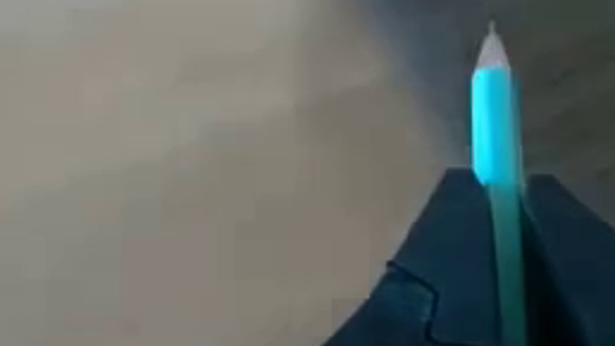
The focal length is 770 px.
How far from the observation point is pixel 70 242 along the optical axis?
0.554 ft

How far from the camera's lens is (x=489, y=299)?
0.231 feet

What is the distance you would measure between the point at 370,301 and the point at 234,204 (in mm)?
104

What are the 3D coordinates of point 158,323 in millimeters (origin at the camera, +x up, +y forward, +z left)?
(-28, 160, 27)

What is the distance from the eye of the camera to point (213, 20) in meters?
0.20

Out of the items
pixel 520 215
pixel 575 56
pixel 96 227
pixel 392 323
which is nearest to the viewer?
pixel 392 323

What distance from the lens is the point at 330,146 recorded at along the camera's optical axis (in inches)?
7.12

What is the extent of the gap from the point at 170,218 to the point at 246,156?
21 mm

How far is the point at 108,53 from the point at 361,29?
6.1 cm

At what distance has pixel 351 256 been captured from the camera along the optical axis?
6.59 inches

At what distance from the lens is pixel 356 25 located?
199mm

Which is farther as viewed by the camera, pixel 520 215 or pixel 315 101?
pixel 315 101

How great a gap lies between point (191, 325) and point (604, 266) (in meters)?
0.10

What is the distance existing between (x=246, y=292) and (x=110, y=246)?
29mm

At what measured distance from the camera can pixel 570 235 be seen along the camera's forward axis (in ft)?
0.27

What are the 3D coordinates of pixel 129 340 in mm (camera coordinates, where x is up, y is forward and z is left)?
(-31, 159, 32)

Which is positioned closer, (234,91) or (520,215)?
(520,215)

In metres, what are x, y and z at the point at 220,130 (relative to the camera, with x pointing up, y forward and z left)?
(0.010, 0.182, 0.019)

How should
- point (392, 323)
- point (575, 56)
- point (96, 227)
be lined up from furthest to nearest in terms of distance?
point (575, 56), point (96, 227), point (392, 323)

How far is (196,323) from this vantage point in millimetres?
160

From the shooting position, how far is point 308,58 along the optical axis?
0.19 meters

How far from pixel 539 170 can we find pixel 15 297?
0.365 ft
